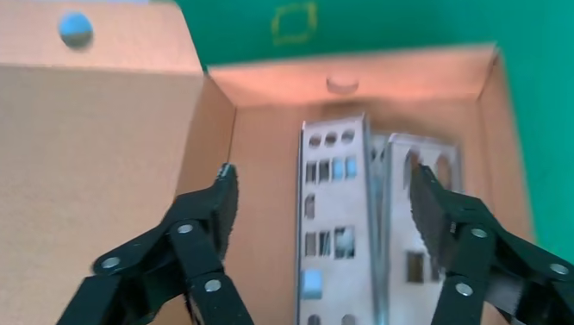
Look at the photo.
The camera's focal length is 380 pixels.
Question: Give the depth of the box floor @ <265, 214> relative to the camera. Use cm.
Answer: About 25.2 cm

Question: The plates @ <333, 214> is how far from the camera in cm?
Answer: About 22.7 cm

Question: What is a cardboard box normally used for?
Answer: Storing or shipping things.

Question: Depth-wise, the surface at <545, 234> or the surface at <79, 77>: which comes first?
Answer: The surface at <545, 234>

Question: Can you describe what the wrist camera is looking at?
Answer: An open cardboard box sits on a green surface with its lid folded out to the left. Inside are silvery metal pieces with rows of cut-out holes. Two black gripper fingers reach in from the bottom of the view.

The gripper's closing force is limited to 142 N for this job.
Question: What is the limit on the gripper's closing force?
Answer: The closing force is limited to 142 N.

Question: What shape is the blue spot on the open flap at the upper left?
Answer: It is round.

